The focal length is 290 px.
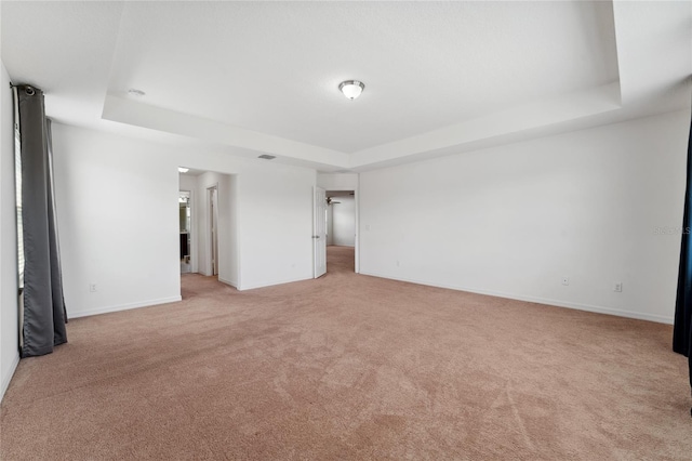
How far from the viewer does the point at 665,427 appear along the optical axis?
176 cm

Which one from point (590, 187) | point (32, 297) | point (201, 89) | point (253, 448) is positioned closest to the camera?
point (253, 448)

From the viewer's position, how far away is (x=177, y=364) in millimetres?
2561

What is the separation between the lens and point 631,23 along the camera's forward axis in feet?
6.43

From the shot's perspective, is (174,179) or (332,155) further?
(332,155)

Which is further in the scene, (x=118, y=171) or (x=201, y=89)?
(x=118, y=171)

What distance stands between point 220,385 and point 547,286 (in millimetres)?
4650

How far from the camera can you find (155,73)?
2930mm

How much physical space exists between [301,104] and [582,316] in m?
4.64

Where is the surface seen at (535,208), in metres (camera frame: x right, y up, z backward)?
(2.97, 0.35, -4.50)

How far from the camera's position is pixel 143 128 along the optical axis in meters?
3.77

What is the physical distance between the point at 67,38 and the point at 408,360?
3.63 meters

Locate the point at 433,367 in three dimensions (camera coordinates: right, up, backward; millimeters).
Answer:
(759, -1193, -2506)

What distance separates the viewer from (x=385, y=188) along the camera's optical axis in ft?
21.9

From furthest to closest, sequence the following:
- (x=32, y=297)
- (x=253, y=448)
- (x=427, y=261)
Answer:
(x=427, y=261) > (x=32, y=297) > (x=253, y=448)

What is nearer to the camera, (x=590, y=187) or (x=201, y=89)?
(x=201, y=89)

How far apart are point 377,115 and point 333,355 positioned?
3.21m

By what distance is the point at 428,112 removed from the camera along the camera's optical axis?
13.2 feet

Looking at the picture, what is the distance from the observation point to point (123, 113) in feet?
11.8

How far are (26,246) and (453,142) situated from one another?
17.4 feet

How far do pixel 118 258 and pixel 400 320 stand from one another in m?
4.13

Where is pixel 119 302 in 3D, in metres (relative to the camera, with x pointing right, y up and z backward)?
(-3.29, -1.05, -4.18)

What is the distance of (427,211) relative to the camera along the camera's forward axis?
588 centimetres
